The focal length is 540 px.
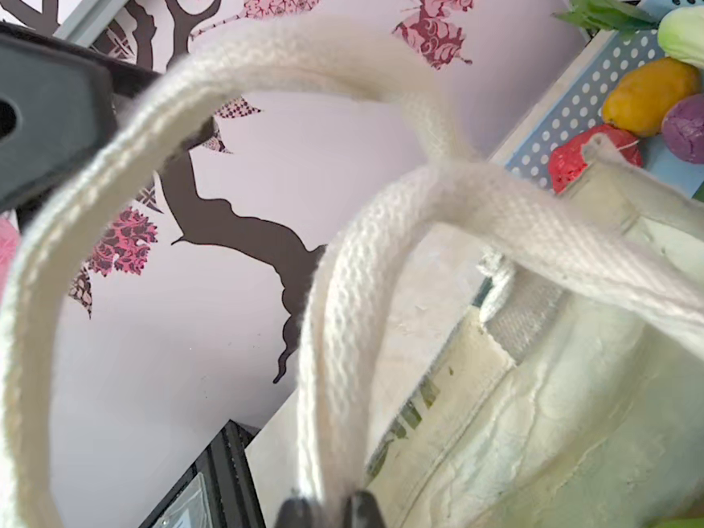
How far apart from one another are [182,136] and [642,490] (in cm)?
26.9

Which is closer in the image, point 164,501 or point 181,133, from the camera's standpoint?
point 181,133

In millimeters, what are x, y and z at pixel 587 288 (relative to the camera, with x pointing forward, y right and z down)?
(104, 44, 4)

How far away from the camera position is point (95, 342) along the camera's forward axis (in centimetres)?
65.5

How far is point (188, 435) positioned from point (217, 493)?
0.107m

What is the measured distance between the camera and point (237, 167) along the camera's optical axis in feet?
2.118

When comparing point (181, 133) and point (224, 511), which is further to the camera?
point (224, 511)

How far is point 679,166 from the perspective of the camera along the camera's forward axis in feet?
1.601

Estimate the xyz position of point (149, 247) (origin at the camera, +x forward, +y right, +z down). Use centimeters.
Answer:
(63.9, -24.5, -2.1)

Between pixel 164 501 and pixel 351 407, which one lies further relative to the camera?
pixel 164 501

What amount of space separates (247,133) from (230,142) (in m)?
0.023

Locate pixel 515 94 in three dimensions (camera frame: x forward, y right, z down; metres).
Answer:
(0.751, 0.226, -0.225)

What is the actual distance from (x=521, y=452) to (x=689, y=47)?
0.412 meters

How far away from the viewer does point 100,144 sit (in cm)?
9.5

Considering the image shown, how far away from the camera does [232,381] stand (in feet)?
2.433

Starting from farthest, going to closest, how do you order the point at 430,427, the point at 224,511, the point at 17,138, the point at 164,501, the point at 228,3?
the point at 164,501, the point at 224,511, the point at 228,3, the point at 430,427, the point at 17,138

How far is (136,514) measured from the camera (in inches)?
29.80

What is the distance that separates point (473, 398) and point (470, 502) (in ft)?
0.135

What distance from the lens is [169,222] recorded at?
0.637 metres

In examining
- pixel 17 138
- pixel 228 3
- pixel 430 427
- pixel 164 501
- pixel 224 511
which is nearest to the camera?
pixel 17 138

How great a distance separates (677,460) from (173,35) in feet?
1.846

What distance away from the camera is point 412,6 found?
0.658 m

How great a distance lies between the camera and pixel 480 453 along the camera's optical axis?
23.0 cm
